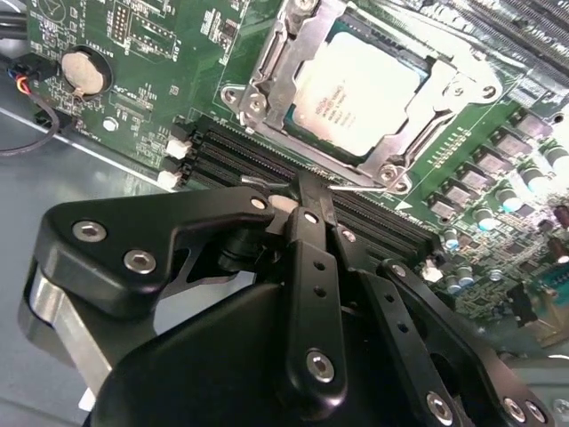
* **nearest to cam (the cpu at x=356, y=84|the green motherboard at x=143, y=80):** cpu
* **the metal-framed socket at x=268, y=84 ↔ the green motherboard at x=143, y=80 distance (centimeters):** 6.2
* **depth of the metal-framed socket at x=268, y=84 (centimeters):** 15.3
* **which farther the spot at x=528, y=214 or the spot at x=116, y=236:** spot at x=528, y=214
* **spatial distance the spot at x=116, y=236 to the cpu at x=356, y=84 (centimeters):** 11.1
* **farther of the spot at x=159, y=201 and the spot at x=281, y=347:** spot at x=159, y=201
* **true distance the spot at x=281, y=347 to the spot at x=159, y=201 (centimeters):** 4.9
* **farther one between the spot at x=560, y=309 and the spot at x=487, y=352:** spot at x=560, y=309
